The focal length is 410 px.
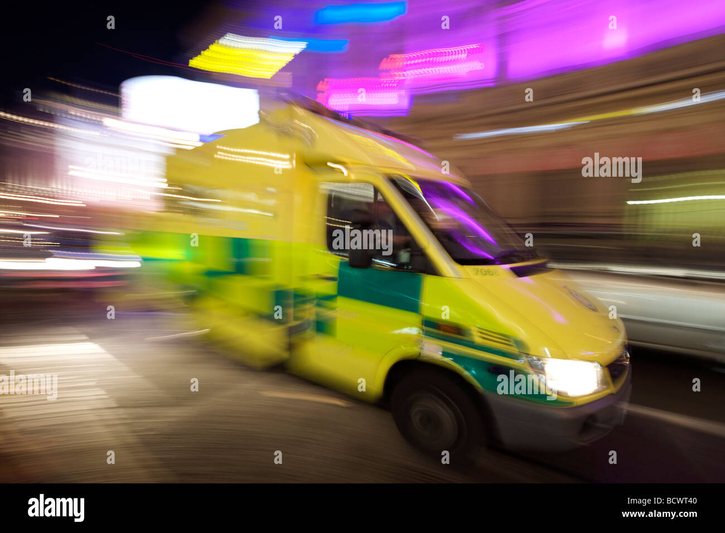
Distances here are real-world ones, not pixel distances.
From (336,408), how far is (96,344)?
383 centimetres

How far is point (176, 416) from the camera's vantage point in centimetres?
379

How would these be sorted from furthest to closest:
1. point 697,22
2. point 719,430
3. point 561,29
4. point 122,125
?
point 122,125
point 561,29
point 697,22
point 719,430

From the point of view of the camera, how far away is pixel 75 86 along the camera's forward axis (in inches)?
655

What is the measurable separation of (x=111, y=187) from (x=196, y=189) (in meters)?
8.27

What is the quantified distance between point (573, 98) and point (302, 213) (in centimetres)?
574

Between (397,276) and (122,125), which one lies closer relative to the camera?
(397,276)

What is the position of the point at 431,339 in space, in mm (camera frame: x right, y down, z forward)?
(504, 537, 3012)

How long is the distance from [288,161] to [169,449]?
270cm

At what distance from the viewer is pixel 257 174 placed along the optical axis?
439 centimetres

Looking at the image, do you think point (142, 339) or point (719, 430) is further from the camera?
point (142, 339)

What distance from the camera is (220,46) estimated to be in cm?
1236

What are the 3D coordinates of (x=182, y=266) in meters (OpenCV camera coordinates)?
(-2.51, 0.00, 5.75)

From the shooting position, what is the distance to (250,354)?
4.77 metres

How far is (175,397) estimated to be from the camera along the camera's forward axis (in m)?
4.17

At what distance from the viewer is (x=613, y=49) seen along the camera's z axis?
6648mm

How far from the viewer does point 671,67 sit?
5824 millimetres

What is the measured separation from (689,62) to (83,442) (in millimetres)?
8278

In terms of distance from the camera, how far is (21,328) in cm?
633

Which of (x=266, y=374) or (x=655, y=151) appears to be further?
(x=655, y=151)

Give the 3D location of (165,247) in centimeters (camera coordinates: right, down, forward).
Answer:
(-295, -29, 617)

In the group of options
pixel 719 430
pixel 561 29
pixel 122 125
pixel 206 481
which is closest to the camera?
pixel 206 481

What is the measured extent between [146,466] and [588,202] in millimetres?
6767
